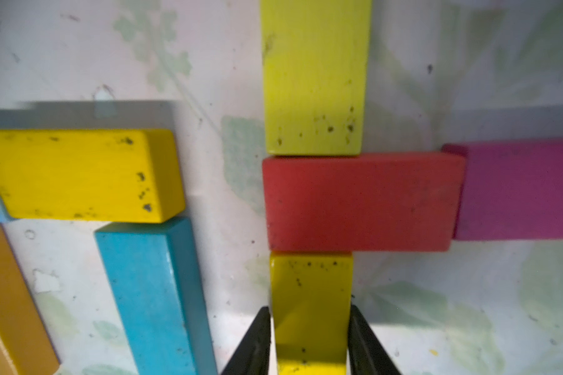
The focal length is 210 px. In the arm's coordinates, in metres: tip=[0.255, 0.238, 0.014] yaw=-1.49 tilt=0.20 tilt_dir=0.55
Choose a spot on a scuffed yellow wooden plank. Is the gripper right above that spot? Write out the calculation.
Scuffed yellow wooden plank: pixel (310, 285)
Going straight down, the gripper lands at: (302, 312)
Offset right in the image ≈ 0.004 m
Offset up in the image ≈ 0.024 m
Image right, in the arm's axes = (cos(yaw), sin(yaw)) = (cos(-1.49), sin(-1.49)) = (0.081, -0.997)
Image up, in the arm's axes = (-sin(yaw), cos(yaw)) = (0.997, 0.081)
Move = offset right × image right + offset up × image up = 0.004 × (0.081, -0.997) + 0.024 × (0.997, 0.081) = (0.024, -0.002) m
Target = tip + move = (0.255, 0.238) + (0.024, -0.002) = (0.279, 0.236) m
Length of the move = √(0.024² + (-0.002)²) = 0.024 m
Lined up (within 0.02 m)? 0.024 ≥ 0.02, so no
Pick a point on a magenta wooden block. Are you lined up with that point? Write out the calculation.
Magenta wooden block: pixel (529, 190)
Going straight down, the gripper lands at: (302, 312)
Offset right in the image ≈ 0.068 m
Offset up in the image ≈ 0.060 m
Image right, in the arm's axes = (cos(yaw), sin(yaw)) = (cos(-1.49), sin(-1.49)) = (0.081, -0.997)
Image up, in the arm's axes = (-sin(yaw), cos(yaw)) = (0.997, 0.081)
Move = offset right × image right + offset up × image up = 0.068 × (0.081, -0.997) + 0.060 × (0.997, 0.081) = (0.065, -0.063) m
Target = tip + move = (0.255, 0.238) + (0.065, -0.063) = (0.320, 0.175) m
Length of the move = √(0.065² + (-0.063)²) = 0.091 m
Lined up (within 0.02 m)? 0.091 ≥ 0.02, so no
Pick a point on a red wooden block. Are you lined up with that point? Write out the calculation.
Red wooden block: pixel (360, 203)
Going straight down, the gripper lands at: (302, 312)
Offset right in the image ≈ 0.019 m
Offset up in the image ≈ 0.054 m
Image right, in the arm's axes = (cos(yaw), sin(yaw)) = (cos(-1.49), sin(-1.49)) = (0.081, -0.997)
Image up, in the arm's axes = (-sin(yaw), cos(yaw)) = (0.997, 0.081)
Move = offset right × image right + offset up × image up = 0.019 × (0.081, -0.997) + 0.054 × (0.997, 0.081) = (0.055, -0.015) m
Target = tip + move = (0.255, 0.238) + (0.055, -0.015) = (0.310, 0.223) m
Length of the move = √(0.055² + (-0.015)²) = 0.057 m
Lined up (within 0.02 m)? 0.057 ≥ 0.02, so no
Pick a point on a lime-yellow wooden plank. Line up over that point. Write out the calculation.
Lime-yellow wooden plank: pixel (313, 75)
Going straight down, the gripper lands at: (302, 312)
Offset right in the image ≈ 0.004 m
Offset up in the image ≈ 0.088 m
Image right, in the arm's axes = (cos(yaw), sin(yaw)) = (cos(-1.49), sin(-1.49)) = (0.081, -0.997)
Image up, in the arm's axes = (-sin(yaw), cos(yaw)) = (0.997, 0.081)
Move = offset right × image right + offset up × image up = 0.004 × (0.081, -0.997) + 0.088 × (0.997, 0.081) = (0.088, 0.003) m
Target = tip + move = (0.255, 0.238) + (0.088, 0.003) = (0.343, 0.241) m
Length of the move = √(0.088² + 0.003²) = 0.088 m
Lined up already (within 0.02 m)? 0.088 ≥ 0.02, so no
